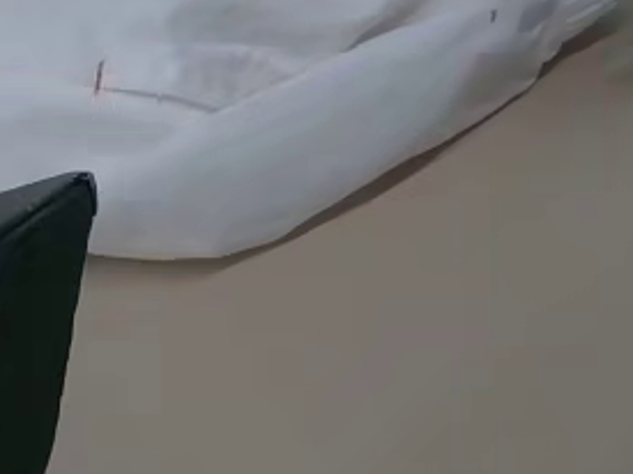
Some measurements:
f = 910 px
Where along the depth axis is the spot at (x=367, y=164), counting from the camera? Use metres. The spot at (x=367, y=164) sits about 0.287 m away.
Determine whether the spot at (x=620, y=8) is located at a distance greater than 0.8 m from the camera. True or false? False.
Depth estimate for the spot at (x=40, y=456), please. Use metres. I'd say 0.084 m.
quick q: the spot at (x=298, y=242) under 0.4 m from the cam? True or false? True.
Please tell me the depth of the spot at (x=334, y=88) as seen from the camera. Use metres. About 0.299 m from the camera.
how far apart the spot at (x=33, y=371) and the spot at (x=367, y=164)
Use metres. The distance is about 0.212 m.
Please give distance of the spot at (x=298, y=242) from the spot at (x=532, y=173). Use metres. It's about 0.077 m.
